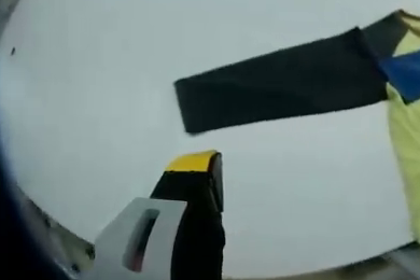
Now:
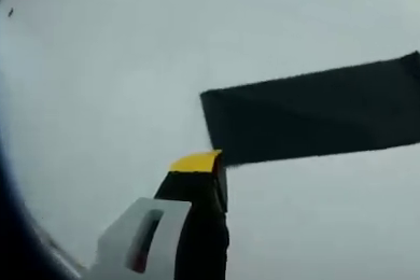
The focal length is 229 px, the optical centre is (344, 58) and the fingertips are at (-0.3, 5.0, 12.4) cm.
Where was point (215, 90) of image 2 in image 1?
[185, 78]
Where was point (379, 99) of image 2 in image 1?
[319, 71]
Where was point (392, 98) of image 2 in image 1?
[332, 69]
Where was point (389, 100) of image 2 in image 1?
[329, 71]
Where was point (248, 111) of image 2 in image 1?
[210, 92]
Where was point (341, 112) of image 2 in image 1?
[285, 84]
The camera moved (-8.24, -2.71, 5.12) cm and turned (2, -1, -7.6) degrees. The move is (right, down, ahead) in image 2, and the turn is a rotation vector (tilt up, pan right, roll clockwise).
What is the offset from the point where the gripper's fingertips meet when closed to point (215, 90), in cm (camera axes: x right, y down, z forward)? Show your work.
Same point in image 1: (185, 78)
Lens distortion: too large to triangulate
Depth ~ 23.0 cm
Right of the camera ~ -14.7 cm
Down from the camera ~ 3.7 cm
Offset = (right, down, depth) - fingertips = (-14.7, 3.7, 23.0) - (-0.3, 5.0, 12.4) = (-14.4, -1.3, 10.6) cm
Would closing now pinch that exact spot? no
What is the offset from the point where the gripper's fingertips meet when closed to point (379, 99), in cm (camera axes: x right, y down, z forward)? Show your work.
Same point in image 1: (319, 71)
Lens distortion: small
Without the rotation = (319, 71) rotated by (-2, 1, 7.6) degrees = (321, 76)
Parallax in x = 321 - 379 = -58 px
Pixels from centre = 321 - 344 = -23 px
Depth = (focal length * move right - pixels from centre * move ahead) / parallax = (229 * (-8.24) - (-23) * 5.12) / (-58) = (-1886.96 - (-117.76)) / (-58) = -1769.2 / (-58) = 30.5 cm
Right of the camera ~ 4.8 cm
Down from the camera ~ 5.6 cm
Offset = (right, down, depth) - fingertips = (4.8, 5.6, 30.5) - (-0.3, 5.0, 12.4) = (5.1, 0.6, 18.1) cm
Would closing now pinch that exact spot? no
